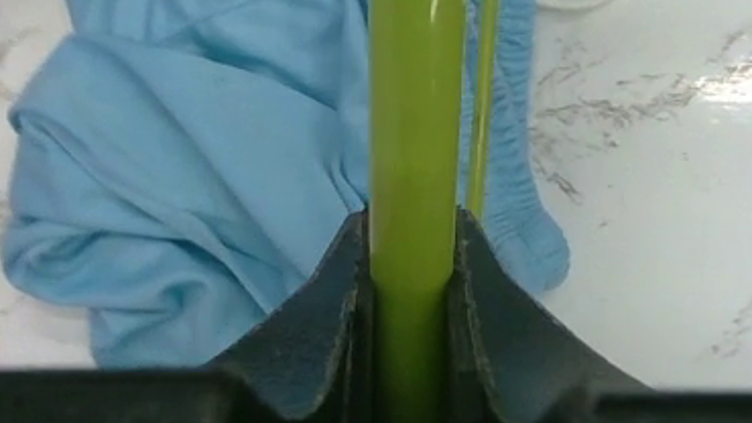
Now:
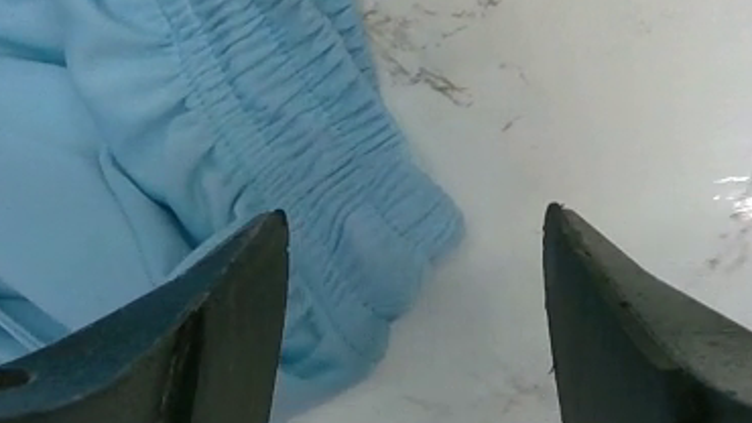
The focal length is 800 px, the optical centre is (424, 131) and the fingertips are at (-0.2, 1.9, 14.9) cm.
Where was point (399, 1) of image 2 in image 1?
[553, 126]
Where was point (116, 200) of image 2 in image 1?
[341, 196]
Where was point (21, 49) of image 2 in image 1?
[292, 82]
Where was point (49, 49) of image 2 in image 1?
[312, 87]
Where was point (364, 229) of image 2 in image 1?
[515, 251]
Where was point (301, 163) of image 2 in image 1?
[480, 203]
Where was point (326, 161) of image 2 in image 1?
[494, 206]
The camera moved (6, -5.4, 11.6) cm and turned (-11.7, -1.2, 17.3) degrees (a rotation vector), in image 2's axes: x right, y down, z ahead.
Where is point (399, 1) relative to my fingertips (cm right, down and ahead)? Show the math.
In image 1: (553, 126)
Lens distortion: small
Without the rotation = (553, 126) rotated by (11.7, 1.2, -17.3) degrees = (541, -80)
Parallax in x = 541 − 399 = 142 px
Pixels from centre = 541 − 424 = 117 px
Depth = (focal length × move right − pixels from centre × move ahead) ÷ parallax = (800 × 6 − 117 × 11.6) ÷ 142 = (4800 − 1357.2) ÷ 142 = 3442.8 ÷ 142 = 24.2 cm
Right of the camera = (x − centre x) × depth ÷ focal length = (399 − 424) × 24.2 ÷ 800 = -0.8 cm
Down from the camera = (y − centre y) × depth ÷ focal length = (1 − 131) × 24.2 ÷ 800 = -3.9 cm
Offset = (right, down, depth) − fingertips = (-0.8, -3.9, 24.2) − (-0.2, 1.9, 14.9) = (-0.6, -5.8, 9.3) cm
If I closed now, would that point be between the fingertips? no
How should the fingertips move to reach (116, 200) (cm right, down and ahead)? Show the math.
In image 1: (341, 196)
Lens distortion: small
Without the rotation = (341, 196) rotated by (11.7, 1.2, -17.3) degrees = (356, 54)
Parallax in x = 356 − 116 = 240 px
Pixels from centre = 356 − 424 = -68 px
Depth = (focal length × move right − pixels from centre × move ahead) ÷ parallax = (800 × 6 − (-68) × 11.6) ÷ 240 = (4800 − (-788.8)) ÷ 240 = 5588.8 ÷ 240 = 23.3 cm
Right of the camera = (x − centre x) × depth ÷ focal length = (116 − 424) × 23.3 ÷ 800 = -9.0 cm
Down from the camera = (y − centre y) × depth ÷ focal length = (200 − 131) × 23.3 ÷ 800 = 2.0 cm
Offset = (right, down, depth) − fingertips = (-9.0, 2.0, 23.3) − (-0.2, 1.9, 14.9) = (-8.8, 0.1, 8.4) cm
If I closed now, would that point be between the fingertips? no
